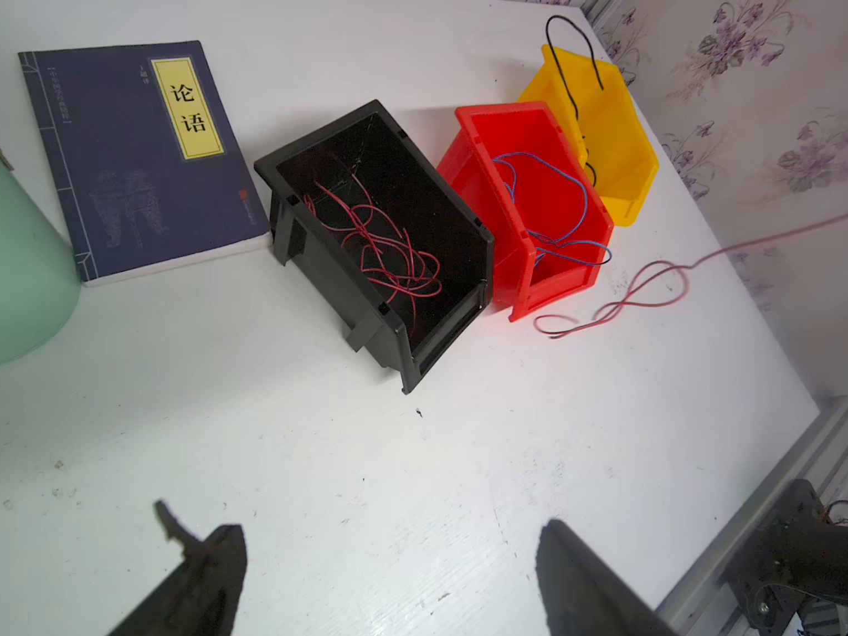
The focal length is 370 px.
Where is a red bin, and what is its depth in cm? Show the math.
Pixel: (501, 128)
Opposite edges: (485, 105), (568, 294)
Size in the image = √((568 - 485)² + (294 - 105)²) = 206 px
Real size ≈ 18.6 cm
Depth = focal length × real size / size in the image = 370 × 18.6 / 206 = 33.4 cm
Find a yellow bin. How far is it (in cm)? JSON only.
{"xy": [608, 142], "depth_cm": 46.5}
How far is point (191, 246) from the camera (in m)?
0.28
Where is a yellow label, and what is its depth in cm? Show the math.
Pixel: (180, 86)
Opposite edges: (170, 58), (204, 156)
Size in the image = √((204 - 170)² + (156 - 58)²) = 104 px
Real size ≈ 9.1 cm
Depth = focal length × real size / size in the image = 370 × 9.1 / 104 = 32.4 cm
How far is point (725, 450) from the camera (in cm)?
43.6
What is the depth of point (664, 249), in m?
0.52
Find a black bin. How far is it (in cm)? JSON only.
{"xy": [361, 146], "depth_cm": 31.9}
